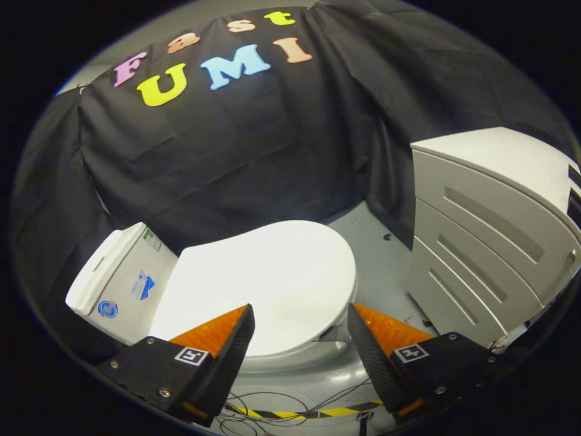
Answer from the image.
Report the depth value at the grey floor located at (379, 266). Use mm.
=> About 758 millimetres.
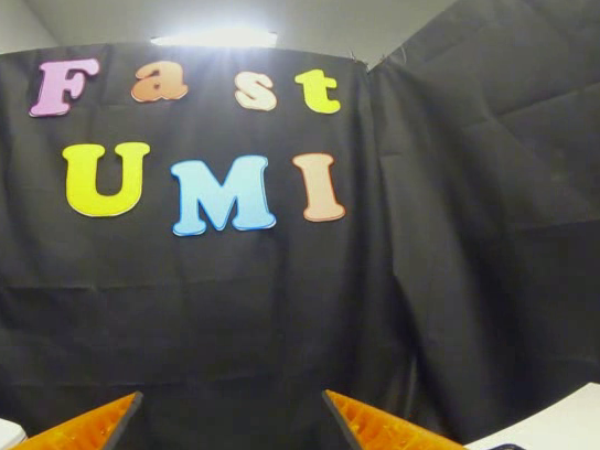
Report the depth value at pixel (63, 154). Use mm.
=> About 1156 millimetres.
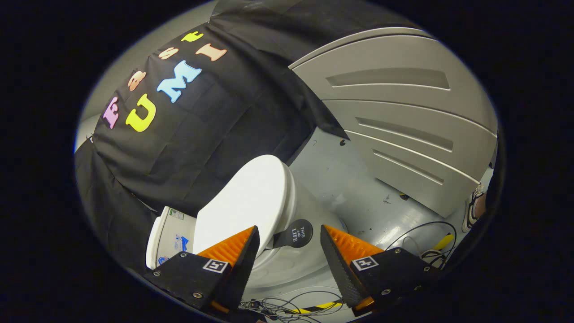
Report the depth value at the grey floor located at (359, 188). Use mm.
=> About 593 millimetres.
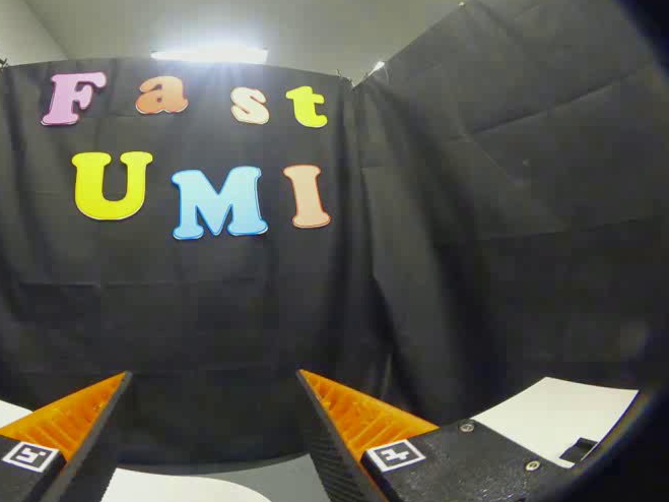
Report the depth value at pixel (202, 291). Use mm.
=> About 1149 millimetres.
